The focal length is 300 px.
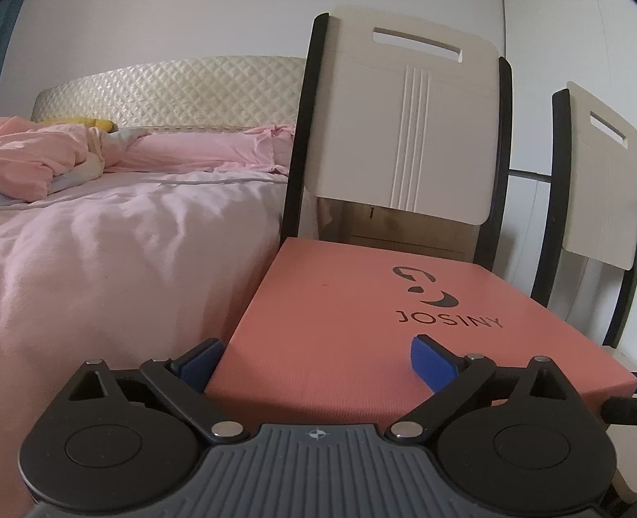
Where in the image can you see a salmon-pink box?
(320, 320)

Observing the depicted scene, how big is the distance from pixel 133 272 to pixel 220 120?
1.14 metres

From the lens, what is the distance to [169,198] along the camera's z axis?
1.039 ft

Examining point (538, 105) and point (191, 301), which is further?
point (538, 105)

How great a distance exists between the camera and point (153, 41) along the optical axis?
1.07 metres

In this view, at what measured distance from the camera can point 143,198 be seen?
28.8 cm

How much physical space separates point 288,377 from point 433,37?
527 mm

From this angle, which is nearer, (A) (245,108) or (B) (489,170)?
(B) (489,170)

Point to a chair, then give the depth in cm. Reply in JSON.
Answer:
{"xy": [406, 129], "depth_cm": 41.3}

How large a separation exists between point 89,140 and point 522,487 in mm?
955

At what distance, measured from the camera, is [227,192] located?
1.317 feet

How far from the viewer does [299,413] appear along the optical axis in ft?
0.34

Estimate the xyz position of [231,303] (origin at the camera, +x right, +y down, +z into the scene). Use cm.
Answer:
(-6.9, 3.5, 23.5)

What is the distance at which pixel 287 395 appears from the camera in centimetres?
11.0

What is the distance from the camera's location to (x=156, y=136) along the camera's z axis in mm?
853

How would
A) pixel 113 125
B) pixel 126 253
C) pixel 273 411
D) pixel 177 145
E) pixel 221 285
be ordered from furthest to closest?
pixel 113 125 > pixel 177 145 > pixel 221 285 > pixel 126 253 > pixel 273 411

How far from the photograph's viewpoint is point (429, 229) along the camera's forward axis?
904 millimetres

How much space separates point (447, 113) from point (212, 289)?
41.5 centimetres

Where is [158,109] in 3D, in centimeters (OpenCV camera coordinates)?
(-69.8, -66.3, 108.9)

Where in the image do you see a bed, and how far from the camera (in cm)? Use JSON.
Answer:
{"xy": [117, 246], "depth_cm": 17.2}
